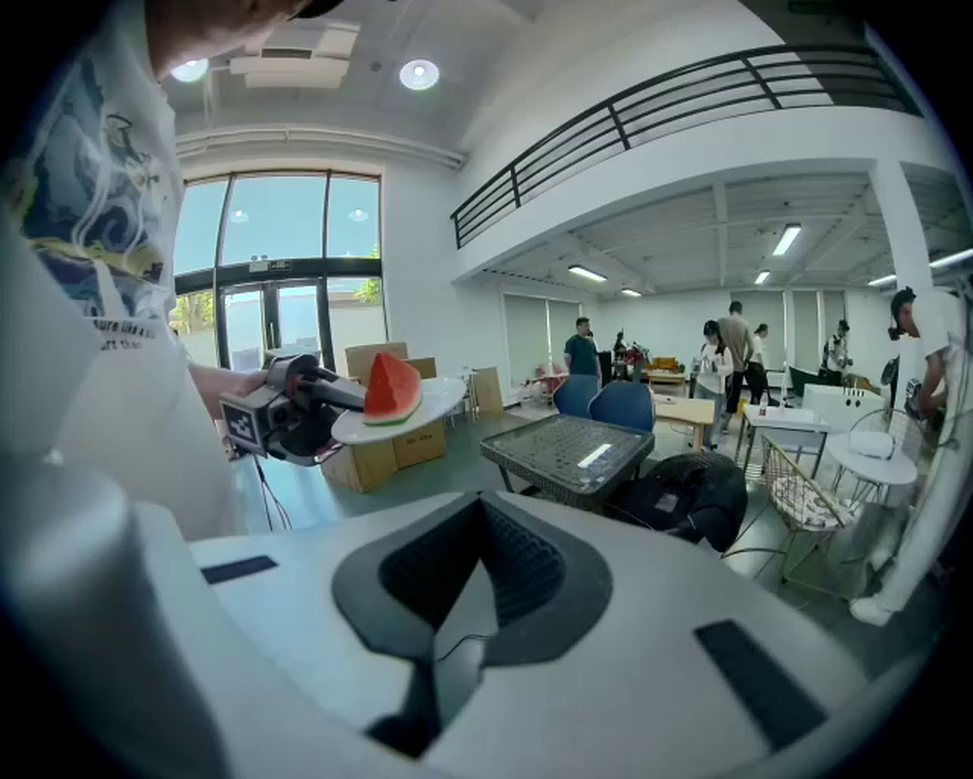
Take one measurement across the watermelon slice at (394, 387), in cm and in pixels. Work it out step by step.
Actual size ≈ 5.4 cm
Opposite edges: (368, 387), (420, 387)
Size in pixels = 420 − 368 = 52 px
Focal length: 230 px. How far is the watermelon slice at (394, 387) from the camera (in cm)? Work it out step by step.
Distance = focal length × actual size / size in pixels = 230 × 5.4 / 52 = 23.9 cm
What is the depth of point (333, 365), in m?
3.067
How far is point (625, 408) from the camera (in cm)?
129.7
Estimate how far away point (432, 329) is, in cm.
377.3
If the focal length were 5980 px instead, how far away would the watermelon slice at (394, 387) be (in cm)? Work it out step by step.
Distance = focal length × actual size / size in pixels = 5980 × 5.4 / 52 = 621.0 cm
